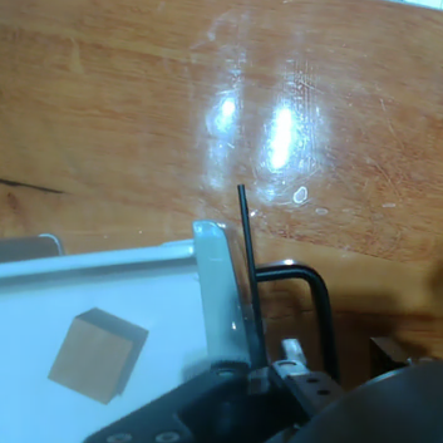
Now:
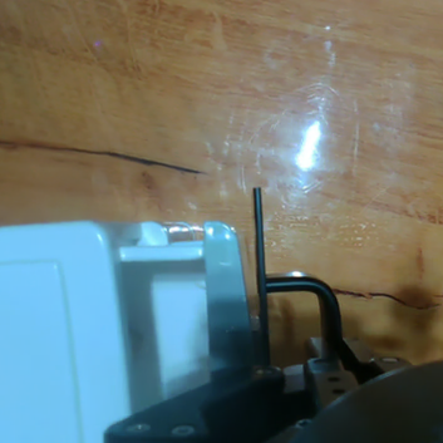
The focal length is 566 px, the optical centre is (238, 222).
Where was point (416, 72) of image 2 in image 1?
[264, 92]
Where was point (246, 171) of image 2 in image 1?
[107, 190]
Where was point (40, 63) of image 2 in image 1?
out of view
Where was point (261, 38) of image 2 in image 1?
[117, 61]
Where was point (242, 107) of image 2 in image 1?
[101, 129]
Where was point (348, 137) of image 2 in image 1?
[202, 156]
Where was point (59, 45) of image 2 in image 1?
out of view
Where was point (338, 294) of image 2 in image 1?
hidden
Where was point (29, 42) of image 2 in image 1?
out of view
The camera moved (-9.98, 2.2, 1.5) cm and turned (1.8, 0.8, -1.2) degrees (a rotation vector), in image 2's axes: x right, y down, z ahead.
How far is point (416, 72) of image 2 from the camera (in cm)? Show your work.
Match in image 1: (264, 92)
Lens distortion: small
Without the rotation = (264, 92) rotated by (-1.8, -0.8, 1.2) degrees = (258, 111)
Disparity in x = 258 - 416 = -158 px
Pixels from centre = 258 - 238 = 20 px
Depth = (focal length * move right - pixels from centre * move ahead) / disparity = (566 * (-9.98) - 20 * 1.5) / (-158) = (-5648.68 - 30) / (-158) = -5678.68 / (-158) = 35.9 cm
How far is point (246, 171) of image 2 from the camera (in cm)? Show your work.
Match in image 1: (107, 190)
Lens distortion: small
Without the rotation = (107, 190) rotated by (-1.8, -0.8, 1.2) degrees = (99, 205)
Disparity in x = 99 - 246 = -147 px
Pixels from centre = 99 - 238 = -139 px
Depth = (focal length * move right - pixels from centre * move ahead) / disparity = (566 * (-9.98) - (-139) * 1.5) / (-147) = (-5648.68 - (-208.5)) / (-147) = -5440.18 / (-147) = 37.0 cm
